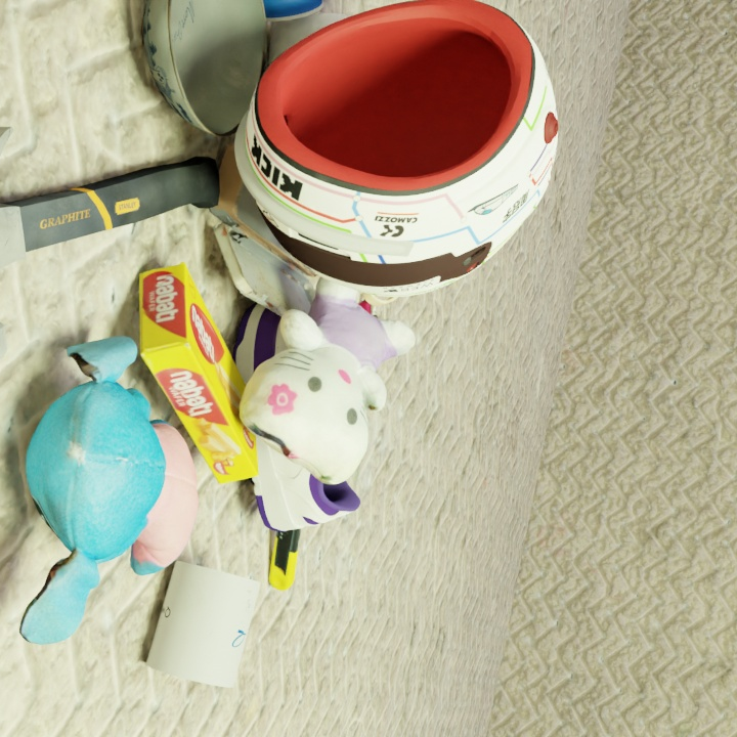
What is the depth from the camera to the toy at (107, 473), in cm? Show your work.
Edge pixels: (72, 344), (63, 641)
Real size across the line of sight ≈ 22.1 cm
Apparent size = √((72 - 63)² + (641 - 344)²) = 297 px
Focal length ≈ 940 px
Depth = focal length · real size / apparent size = 940 · 22.1 / 297 = 69.9 cm
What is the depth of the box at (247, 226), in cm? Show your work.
Edge pixels: (219, 164), (310, 308)
Real size across the line of sight ≈ 16.9 cm
Apparent size = √((310 - 219)² + (308 - 164)²) = 170 px
Depth = focal length · real size / apparent size = 940 · 16.9 / 170 = 93.4 cm
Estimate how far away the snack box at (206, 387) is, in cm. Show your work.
Edge pixels: (143, 271), (249, 478)
Real size across the line of sight ≈ 20.2 cm
Apparent size = √((249 - 143)² + (478 - 271)²) = 233 px
Depth = focal length · real size / apparent size = 940 · 20.2 / 233 = 81.5 cm
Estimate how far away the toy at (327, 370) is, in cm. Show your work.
Edge pixels: (357, 291), (276, 450)
Real size across the line of sight ≈ 16.7 cm
Apparent size = √((357 - 276)² + (450 - 291)²) = 178 px
Depth = focal length · real size / apparent size = 940 · 16.7 / 178 = 88.2 cm
